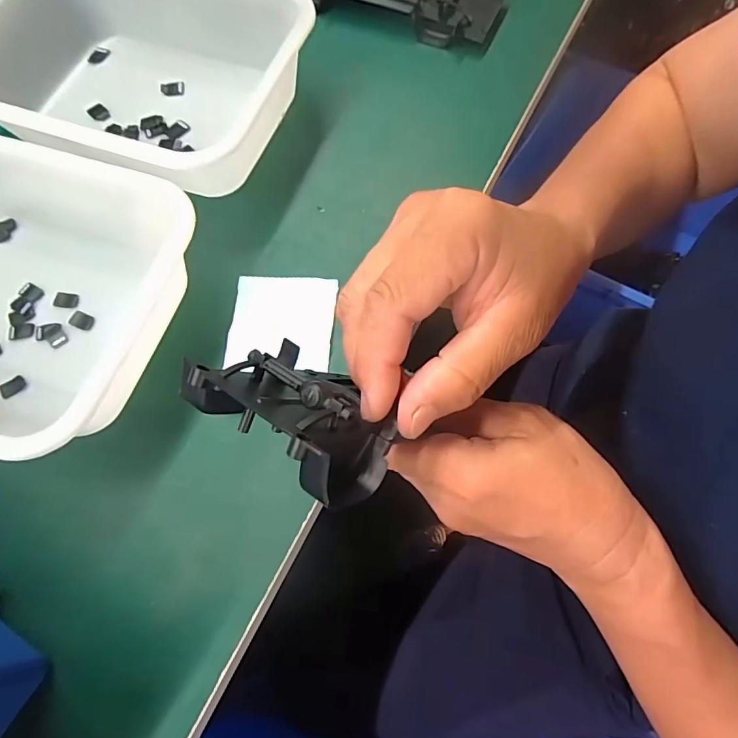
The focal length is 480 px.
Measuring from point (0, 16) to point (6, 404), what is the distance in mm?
312

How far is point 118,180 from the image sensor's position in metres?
0.321

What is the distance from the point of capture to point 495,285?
0.173 metres

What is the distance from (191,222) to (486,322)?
0.216 metres

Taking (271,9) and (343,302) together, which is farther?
(271,9)

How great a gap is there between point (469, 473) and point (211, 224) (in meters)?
0.282

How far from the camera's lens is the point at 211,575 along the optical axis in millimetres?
287

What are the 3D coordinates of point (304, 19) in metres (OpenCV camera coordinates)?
(-0.045, -0.250, 0.358)

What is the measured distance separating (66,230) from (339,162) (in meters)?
0.211

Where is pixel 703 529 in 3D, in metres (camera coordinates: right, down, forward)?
(0.169, 0.081, 0.231)

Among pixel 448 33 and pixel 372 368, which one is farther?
pixel 448 33

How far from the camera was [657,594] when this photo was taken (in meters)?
0.192

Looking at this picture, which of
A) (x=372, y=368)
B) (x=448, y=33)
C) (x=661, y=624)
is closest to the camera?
(x=372, y=368)

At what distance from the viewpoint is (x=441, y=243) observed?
0.163m

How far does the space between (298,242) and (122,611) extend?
262mm

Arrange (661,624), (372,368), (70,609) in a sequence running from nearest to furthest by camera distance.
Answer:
(372,368), (661,624), (70,609)

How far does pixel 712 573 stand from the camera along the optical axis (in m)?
0.227

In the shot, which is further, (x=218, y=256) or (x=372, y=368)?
(x=218, y=256)

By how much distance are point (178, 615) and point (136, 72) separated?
1.466ft

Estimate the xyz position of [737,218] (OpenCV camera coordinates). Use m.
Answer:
(0.187, -0.076, 0.235)

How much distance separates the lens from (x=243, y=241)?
14.42 inches

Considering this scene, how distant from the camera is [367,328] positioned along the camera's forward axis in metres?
0.170

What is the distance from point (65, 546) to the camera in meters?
0.297
